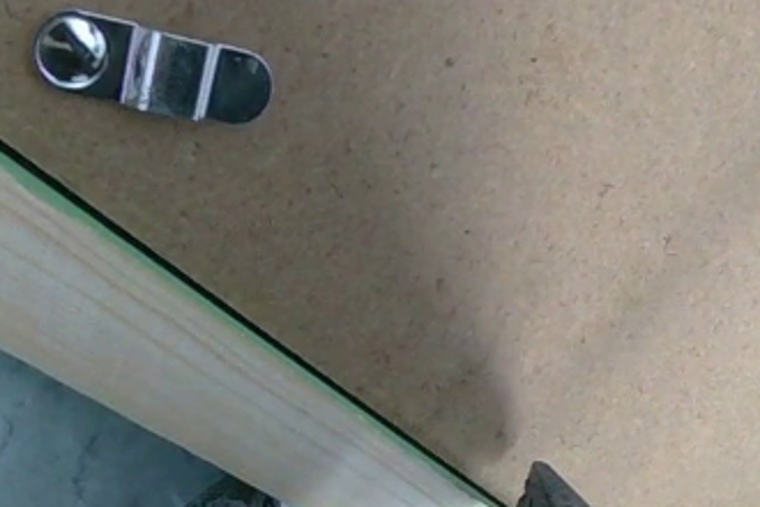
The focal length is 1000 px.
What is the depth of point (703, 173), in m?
0.151
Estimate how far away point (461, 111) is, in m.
0.119
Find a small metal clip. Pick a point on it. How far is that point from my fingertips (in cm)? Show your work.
Where the fingertips would meet: at (394, 478), depth ≈ 14.9 cm
Small metal clip: at (102, 56), depth ≈ 9.1 cm
Ahead = object depth - fingertip depth = 9.1 - 14.9 = -5.8 cm
Right of the fingertips ≈ -2.5 cm
Down from the fingertips ≈ -4.5 cm
Straight-line distance = √(ahead² + right² + down²) = √((-5.8)² + (-2.5)² + (-4.5)²) = 7.8 cm
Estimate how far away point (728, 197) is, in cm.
15.8
